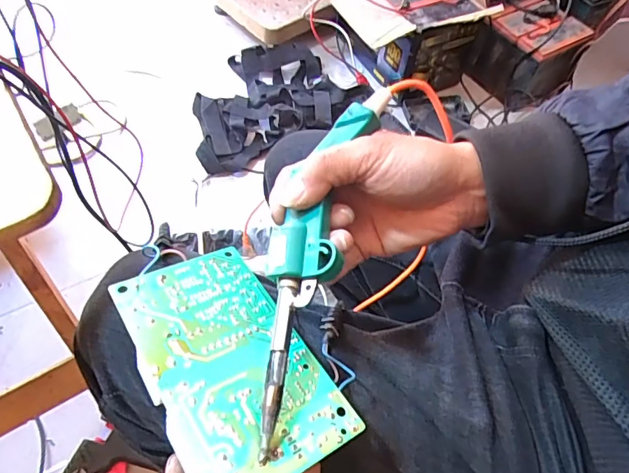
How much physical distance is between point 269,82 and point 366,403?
967 millimetres

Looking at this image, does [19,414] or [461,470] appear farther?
[19,414]

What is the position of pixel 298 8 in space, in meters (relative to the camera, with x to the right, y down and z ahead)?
(-0.039, -0.560, 1.146)

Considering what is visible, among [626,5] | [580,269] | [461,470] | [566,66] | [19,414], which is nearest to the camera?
[461,470]

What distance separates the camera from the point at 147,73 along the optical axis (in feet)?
3.660

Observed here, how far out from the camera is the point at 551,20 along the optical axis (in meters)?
1.084

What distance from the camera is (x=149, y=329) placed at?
281mm

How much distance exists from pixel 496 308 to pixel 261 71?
909mm

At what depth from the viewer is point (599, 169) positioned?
300mm

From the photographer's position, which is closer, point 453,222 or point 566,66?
point 453,222

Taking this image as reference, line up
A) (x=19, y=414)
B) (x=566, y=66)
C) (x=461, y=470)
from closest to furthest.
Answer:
1. (x=461, y=470)
2. (x=19, y=414)
3. (x=566, y=66)

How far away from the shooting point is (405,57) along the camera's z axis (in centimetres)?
106.4

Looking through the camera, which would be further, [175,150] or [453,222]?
[175,150]

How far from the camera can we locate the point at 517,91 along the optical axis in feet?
3.624

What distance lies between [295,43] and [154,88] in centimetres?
36.0

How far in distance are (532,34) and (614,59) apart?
0.243 metres

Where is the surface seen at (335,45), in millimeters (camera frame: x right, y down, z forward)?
(57, -513, 1253)

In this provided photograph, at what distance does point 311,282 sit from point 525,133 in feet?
0.573

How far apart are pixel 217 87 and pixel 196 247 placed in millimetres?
465

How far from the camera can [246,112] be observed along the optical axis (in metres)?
1.033

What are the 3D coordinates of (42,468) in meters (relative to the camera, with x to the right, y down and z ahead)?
(-0.400, 0.342, 0.686)

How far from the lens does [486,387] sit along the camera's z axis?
0.326m

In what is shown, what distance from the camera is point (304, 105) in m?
1.071
